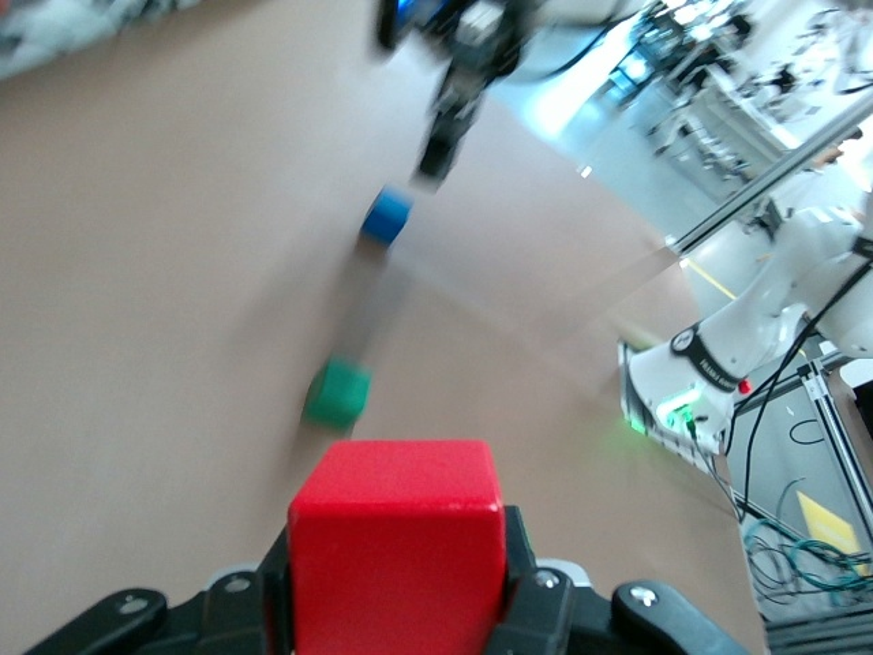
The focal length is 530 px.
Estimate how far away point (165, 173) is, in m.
0.635
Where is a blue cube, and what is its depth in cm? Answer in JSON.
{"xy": [386, 216], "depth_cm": 75.7}
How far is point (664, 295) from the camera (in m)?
1.282
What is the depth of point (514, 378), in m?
0.783
